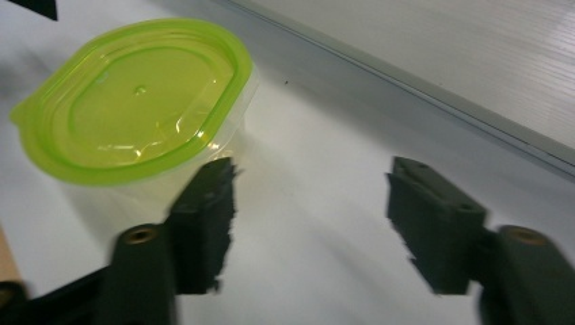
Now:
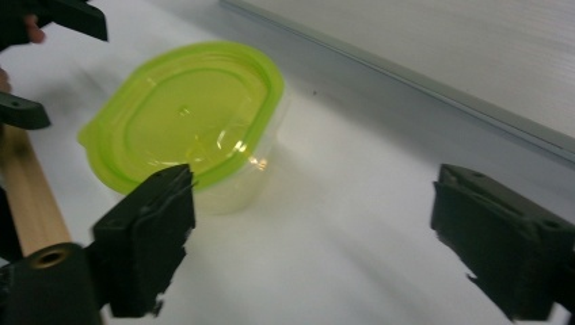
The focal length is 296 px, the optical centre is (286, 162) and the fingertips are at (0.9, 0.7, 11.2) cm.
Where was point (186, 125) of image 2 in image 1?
[141, 105]
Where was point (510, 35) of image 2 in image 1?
[481, 33]
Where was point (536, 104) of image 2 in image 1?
[504, 100]
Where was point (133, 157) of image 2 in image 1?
[79, 140]
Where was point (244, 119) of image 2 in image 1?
[207, 102]
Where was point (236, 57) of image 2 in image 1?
[201, 36]
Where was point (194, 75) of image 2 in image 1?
[153, 52]
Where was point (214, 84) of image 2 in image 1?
[176, 64]
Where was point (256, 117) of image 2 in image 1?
[219, 99]
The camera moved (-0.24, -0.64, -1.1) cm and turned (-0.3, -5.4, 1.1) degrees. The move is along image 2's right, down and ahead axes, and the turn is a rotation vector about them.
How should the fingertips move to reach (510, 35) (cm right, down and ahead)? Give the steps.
Same point in image 1: (481, 33)
Lens distortion: small
With the camera's turn undone = (481, 33) rotated by (0.3, 5.4, -1.1) degrees = (522, 18)
Shift in y = 18 - 35 = -17 px
Pixels from centre = 18 - 162 = -144 px
Depth = (focal length × move down - pixels from centre × move ahead) / shift = (296 × (-0.64) - (-144) × (-1.1)) / (-17) = (-189.44 - 158.4) / (-17) = -347.84 / (-17) = 20.5 cm
Right of the camera ≈ 15.7 cm
Down from the camera ≈ -8.8 cm
Offset = (right, down, depth) - fingertips = (15.7, -8.8, 20.5) - (0.9, 0.7, 11.2) = (14.8, -9.5, 9.3) cm
Between the fingers? no
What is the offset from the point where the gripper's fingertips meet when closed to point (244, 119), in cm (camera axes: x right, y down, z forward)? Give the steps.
Same point in image 1: (207, 102)
Lens distortion: small
With the camera's turn undone = (207, 102) rotated by (0.3, 5.4, -1.1) degrees = (235, 103)
Shift in y = 103 - 119 = -16 px
Pixels from centre = 103 - 162 = -59 px
Depth = (focal length × move down - pixels from centre × move ahead) / shift = (296 × (-0.64) - (-59) × (-1.1)) / (-16) = (-189.44 - 64.9) / (-16) = -254.34 / (-16) = 15.9 cm
Right of the camera = (x - centre x) × depth / focal length = (244 - 286) × 15.9 / 296 = -2.3 cm
Down from the camera = (y - centre y) × depth / focal length = (119 - 162) × 15.9 / 296 = -2.3 cm
Offset = (right, down, depth) - fingertips = (-2.3, -2.3, 15.9) - (0.9, 0.7, 11.2) = (-3.2, -3.0, 4.7) cm
Between the fingers? no
